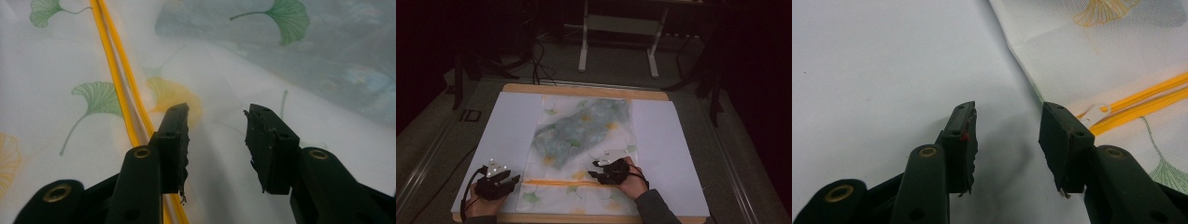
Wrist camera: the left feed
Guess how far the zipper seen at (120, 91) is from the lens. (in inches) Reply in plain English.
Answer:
The distance between the lens and the zipper seen at (120, 91) is 6.2 in.
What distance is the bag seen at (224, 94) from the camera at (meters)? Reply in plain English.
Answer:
Measured from the camera, the bag seen at (224, 94) is 0.162 m away.
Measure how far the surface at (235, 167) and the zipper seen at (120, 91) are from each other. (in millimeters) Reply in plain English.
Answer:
The 3D distance between the surface at (235, 167) and the zipper seen at (120, 91) comes to 102 mm.
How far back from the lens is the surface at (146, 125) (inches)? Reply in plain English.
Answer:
The surface at (146, 125) has a depth from the camera of 5.7 in.
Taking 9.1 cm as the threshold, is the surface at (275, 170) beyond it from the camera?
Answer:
no
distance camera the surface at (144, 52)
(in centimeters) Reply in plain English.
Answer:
Relative to the camera, the surface at (144, 52) sits at a depth of 17.9 cm.
